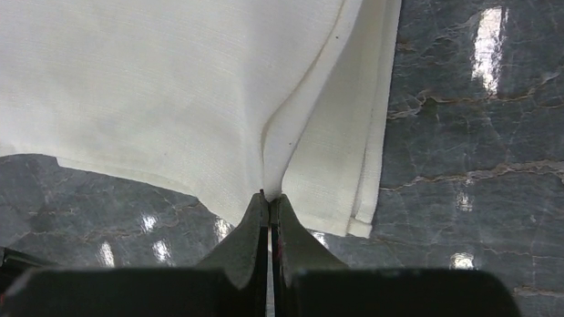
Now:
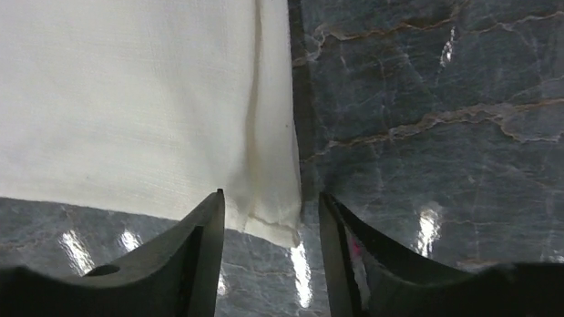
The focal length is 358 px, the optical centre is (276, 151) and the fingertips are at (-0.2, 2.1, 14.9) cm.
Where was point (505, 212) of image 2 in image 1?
[560, 249]
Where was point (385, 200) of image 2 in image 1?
[457, 228]
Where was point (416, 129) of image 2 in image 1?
[490, 174]
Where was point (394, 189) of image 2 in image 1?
[466, 219]
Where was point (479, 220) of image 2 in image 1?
[537, 254]
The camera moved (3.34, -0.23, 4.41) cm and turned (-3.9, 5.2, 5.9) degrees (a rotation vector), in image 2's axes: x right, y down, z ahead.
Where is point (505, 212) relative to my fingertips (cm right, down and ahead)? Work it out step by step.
Match in image 1: (560, 249)
Lens distortion: small
With the camera's turn undone = (560, 249) rotated by (3.9, -5.2, -5.9) degrees = (514, 192)
Parallax in y = 192 - 212 = -20 px
Pixels from centre = 192 - 151 = 41 px
Depth = (focal length · move down - pixels from centre · move ahead) / parallax = (358 · (-0.23) - 41 · 4.41) / (-20) = (-82.34 - 180.81) / (-20) = -263.15 / (-20) = 13.2 cm
Right of the camera ≈ 8.6 cm
Down from the camera ≈ 2.3 cm
From the fingertips = (right, down, depth) - fingertips = (8.6, 2.3, 13.2) - (-0.2, 2.1, 14.9) = (8.8, 0.2, -1.7) cm
Between the fingers? no
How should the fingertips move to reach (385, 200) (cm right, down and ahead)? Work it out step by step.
Match in image 1: (457, 228)
Lens distortion: small
With the camera's turn undone = (457, 228) rotated by (3.9, -5.2, -5.9) degrees = (422, 184)
Parallax in x = 422 - 385 = 37 px
Pixels from centre = 422 - 276 = 146 px
Depth = (focal length · move right - pixels from centre · move ahead) / parallax = (358 · 3.34 - 146 · 4.41) / 37 = (1195.72 - 643.86) / 37 = 551.86 / 37 = 14.9 cm
Right of the camera = (x - centre x) · depth / focal length = (385 - 276) · 14.9 / 358 = 4.5 cm
Down from the camera = (y - centre y) · depth / focal length = (200 - 151) · 14.9 / 358 = 2.0 cm
From the fingertips = (right, down, depth) - fingertips = (4.5, 2.0, 14.9) - (-0.2, 2.1, 14.9) = (4.7, -0.1, 0.0) cm
Between the fingers? maybe
